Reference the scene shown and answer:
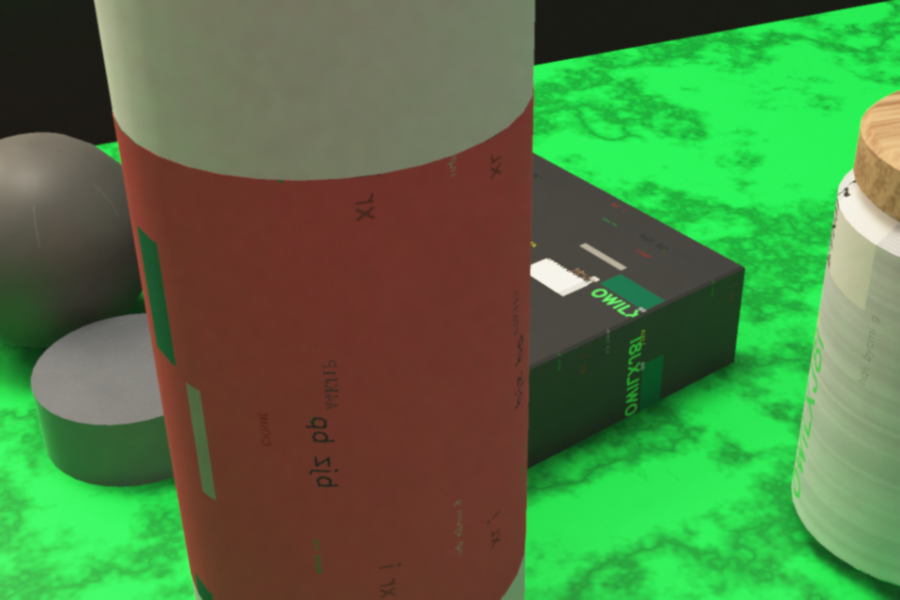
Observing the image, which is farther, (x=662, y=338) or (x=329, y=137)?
(x=662, y=338)

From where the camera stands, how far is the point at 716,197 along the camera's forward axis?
1.693 feet

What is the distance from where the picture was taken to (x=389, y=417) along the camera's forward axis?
23.9 cm

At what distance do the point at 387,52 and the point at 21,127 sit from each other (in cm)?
55.1

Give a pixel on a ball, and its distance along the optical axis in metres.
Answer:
(62, 239), 0.397 metres

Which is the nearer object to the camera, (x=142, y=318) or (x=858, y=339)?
(x=858, y=339)

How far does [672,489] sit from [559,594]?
5.3 centimetres

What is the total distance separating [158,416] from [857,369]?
0.186 meters

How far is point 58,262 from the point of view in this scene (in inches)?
15.64

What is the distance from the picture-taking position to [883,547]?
12.97 inches

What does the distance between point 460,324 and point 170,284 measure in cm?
5.2

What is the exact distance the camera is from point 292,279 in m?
0.221

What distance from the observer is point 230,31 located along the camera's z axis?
199 millimetres

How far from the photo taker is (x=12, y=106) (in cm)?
69.8

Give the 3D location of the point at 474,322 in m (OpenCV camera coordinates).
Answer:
(0.004, 0.004, 0.239)

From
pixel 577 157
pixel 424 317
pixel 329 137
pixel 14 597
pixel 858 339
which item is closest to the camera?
pixel 329 137

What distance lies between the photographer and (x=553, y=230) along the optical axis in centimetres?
42.4

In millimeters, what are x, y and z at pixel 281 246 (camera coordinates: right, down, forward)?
(-28, -9, 218)
